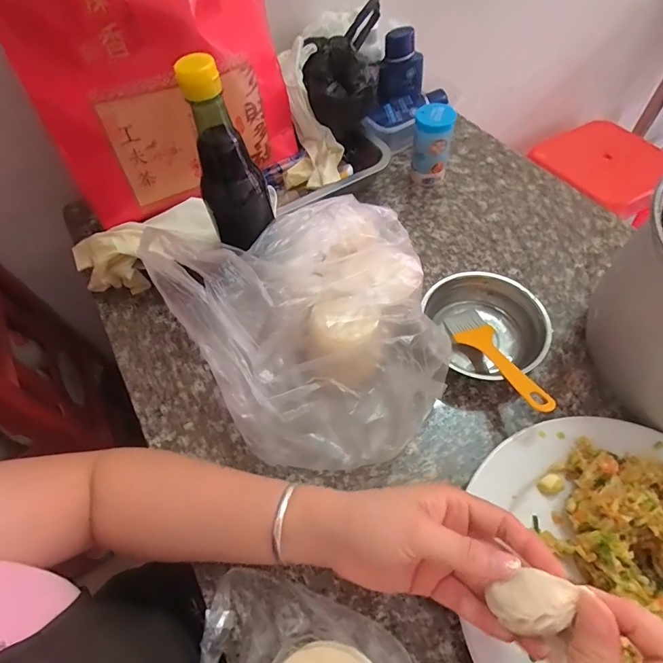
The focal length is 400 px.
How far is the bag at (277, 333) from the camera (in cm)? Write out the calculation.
Opposite edges: (146, 270), (423, 270)
Real span parallel to the image plane ≈ 26.1 cm
Span in the image = 423 - 146 = 277 px
Depth = focal length · real span / span in the image = 400 · 26.1 / 277 = 37.7 cm
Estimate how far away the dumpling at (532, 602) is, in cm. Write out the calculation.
Opposite edges: (485, 596), (579, 596)
Real span parallel to the image plane ≈ 5.0 cm
Span in the image = 579 - 485 = 94 px
Depth = focal length · real span / span in the image = 400 · 5.0 / 94 = 21.3 cm
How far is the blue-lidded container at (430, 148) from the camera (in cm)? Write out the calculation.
Opposite edges: (438, 102), (424, 184)
Real span parallel to the image plane ≈ 10.9 cm
Span in the image = √((438 - 424)² + (184 - 102)²) = 83 px
Depth = focal length · real span / span in the image = 400 · 10.9 / 83 = 52.5 cm
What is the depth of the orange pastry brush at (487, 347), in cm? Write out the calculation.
Opposite edges: (454, 316), (553, 411)
Real span parallel to the image plane ≈ 12.7 cm
Span in the image = √((553 - 454)² + (411 - 316)²) = 137 px
Depth = focal length · real span / span in the image = 400 · 12.7 / 137 = 37.1 cm
